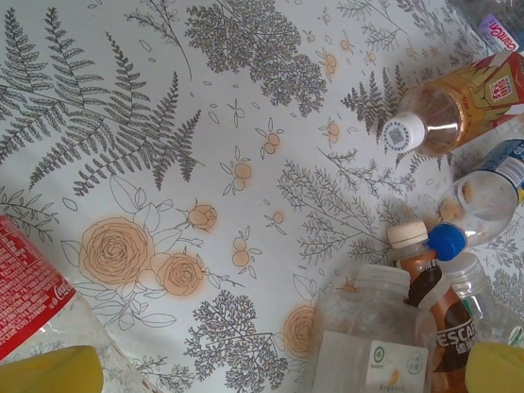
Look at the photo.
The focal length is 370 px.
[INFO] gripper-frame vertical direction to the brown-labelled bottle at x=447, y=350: down
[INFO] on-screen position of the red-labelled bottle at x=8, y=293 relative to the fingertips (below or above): above
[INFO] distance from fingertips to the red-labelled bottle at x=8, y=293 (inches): 4
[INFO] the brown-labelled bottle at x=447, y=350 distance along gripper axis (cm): 15
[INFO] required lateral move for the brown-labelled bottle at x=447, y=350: right
